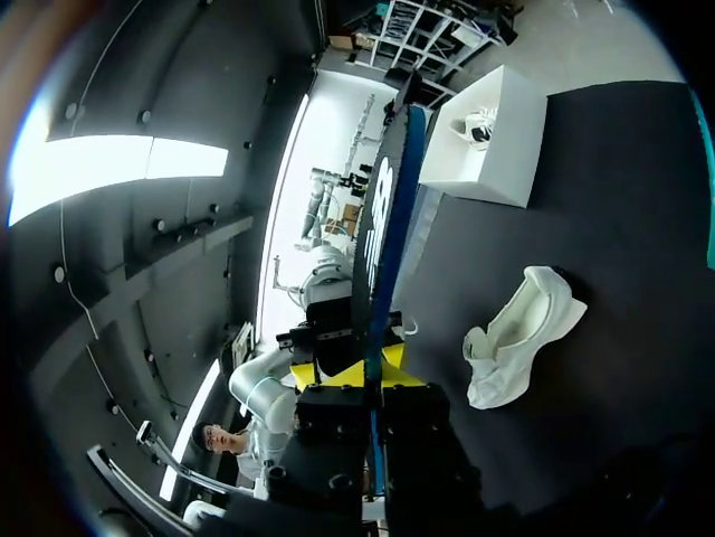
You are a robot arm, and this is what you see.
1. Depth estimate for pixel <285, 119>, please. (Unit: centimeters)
367.2 cm.
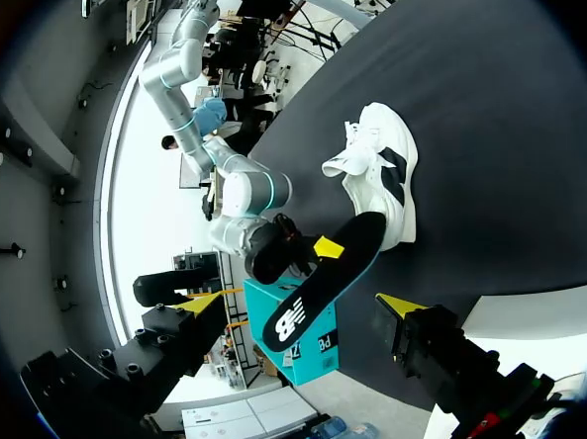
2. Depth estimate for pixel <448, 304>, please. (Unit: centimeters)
27.1 cm.
